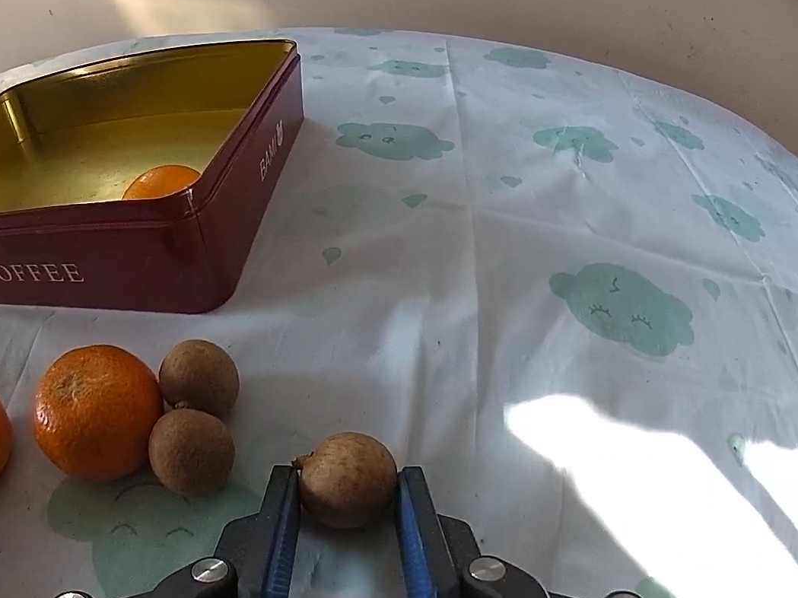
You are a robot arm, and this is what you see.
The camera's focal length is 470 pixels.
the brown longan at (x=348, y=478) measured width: 2.4 cm
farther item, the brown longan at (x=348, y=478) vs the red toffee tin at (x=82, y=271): the red toffee tin
